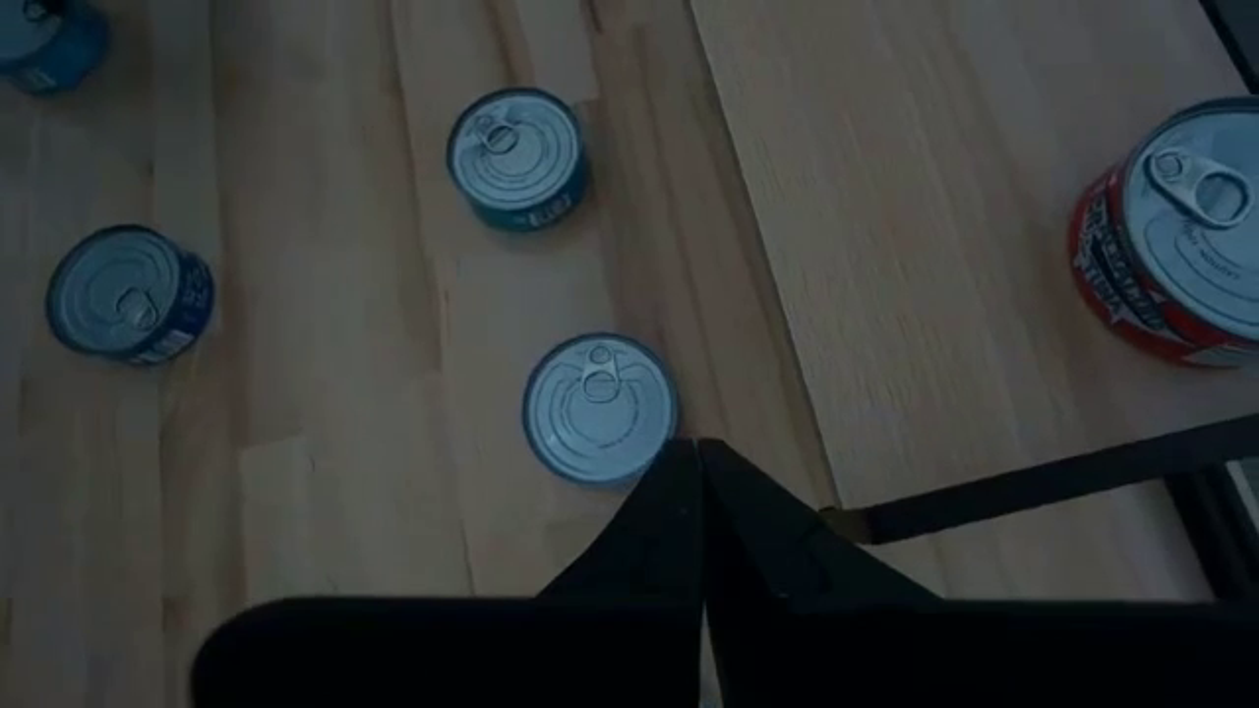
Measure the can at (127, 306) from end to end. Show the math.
Real size: about 8.3 cm
Endpoints: (115, 358), (147, 228)
Apparent size = sqrt((147 - 115)^2 + (358 - 228)^2) = 134 px
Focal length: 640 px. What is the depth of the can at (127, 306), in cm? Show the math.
Distance = focal length * real size / apparent size = 640 * 8.3 / 134 = 39.6 cm
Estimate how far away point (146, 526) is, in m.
0.383
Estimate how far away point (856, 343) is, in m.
0.232
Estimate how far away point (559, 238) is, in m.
0.411
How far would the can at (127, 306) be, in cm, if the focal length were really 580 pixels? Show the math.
Distance = focal length * real size / apparent size = 580 * 8.3 / 134 = 35.9 cm
